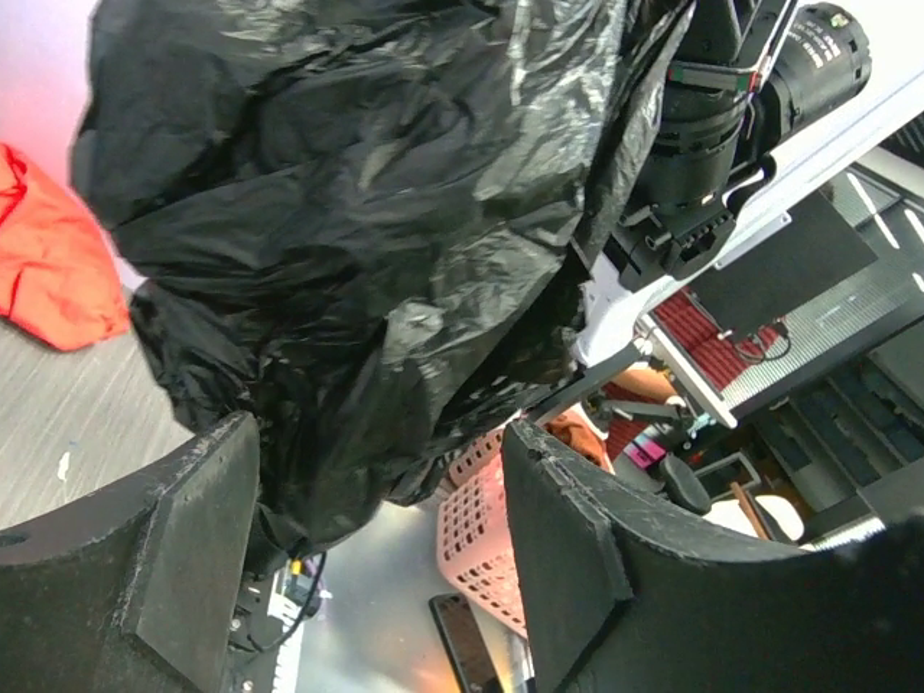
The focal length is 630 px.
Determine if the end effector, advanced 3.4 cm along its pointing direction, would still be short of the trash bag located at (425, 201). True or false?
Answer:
false
